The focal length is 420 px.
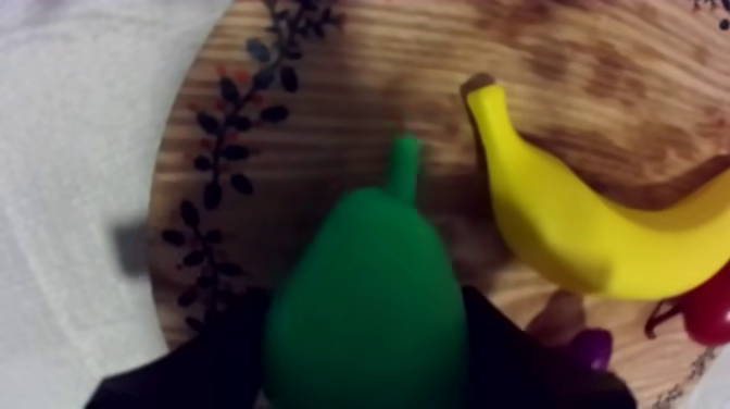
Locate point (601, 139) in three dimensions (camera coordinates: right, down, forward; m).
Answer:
(0.081, -0.024, 0.136)

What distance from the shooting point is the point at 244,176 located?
0.392 feet

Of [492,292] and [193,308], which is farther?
[492,292]

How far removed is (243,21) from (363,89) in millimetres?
39

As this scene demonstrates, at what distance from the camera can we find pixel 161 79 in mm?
108

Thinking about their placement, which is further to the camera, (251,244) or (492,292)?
(492,292)

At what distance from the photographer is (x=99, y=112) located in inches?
4.26

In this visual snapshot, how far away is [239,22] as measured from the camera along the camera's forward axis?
10.3 cm

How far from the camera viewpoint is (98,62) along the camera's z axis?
0.10 meters

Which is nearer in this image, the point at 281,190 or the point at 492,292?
the point at 281,190

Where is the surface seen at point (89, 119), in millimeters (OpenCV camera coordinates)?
(-90, -27, 108)

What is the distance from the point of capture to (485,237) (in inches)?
5.64

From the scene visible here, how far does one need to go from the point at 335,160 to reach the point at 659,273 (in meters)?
0.11

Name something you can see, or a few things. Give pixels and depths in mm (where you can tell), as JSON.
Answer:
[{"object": "pear", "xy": [369, 306]}, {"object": "banana", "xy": [577, 230], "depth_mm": 114}]

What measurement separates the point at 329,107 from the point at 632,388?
21.4 centimetres

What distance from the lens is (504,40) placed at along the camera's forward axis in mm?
118

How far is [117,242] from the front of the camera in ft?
0.41

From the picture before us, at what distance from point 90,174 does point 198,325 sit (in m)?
0.06
